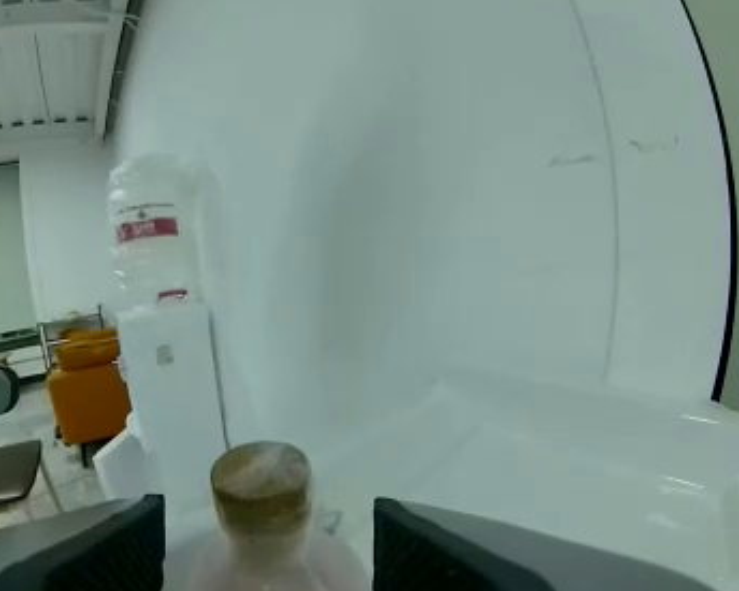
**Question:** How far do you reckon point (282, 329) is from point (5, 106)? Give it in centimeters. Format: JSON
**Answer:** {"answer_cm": 375.8}

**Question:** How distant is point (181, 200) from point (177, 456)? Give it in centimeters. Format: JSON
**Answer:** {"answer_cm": 84.6}

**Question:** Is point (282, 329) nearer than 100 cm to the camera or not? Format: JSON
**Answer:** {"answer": true}

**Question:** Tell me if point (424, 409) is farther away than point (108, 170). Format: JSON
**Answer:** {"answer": false}

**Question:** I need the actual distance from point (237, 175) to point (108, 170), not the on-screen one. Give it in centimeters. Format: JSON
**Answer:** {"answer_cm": 340.4}

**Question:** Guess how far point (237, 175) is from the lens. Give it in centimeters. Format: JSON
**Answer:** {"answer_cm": 71.4}

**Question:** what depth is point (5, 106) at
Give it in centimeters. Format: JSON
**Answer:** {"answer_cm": 161.2}

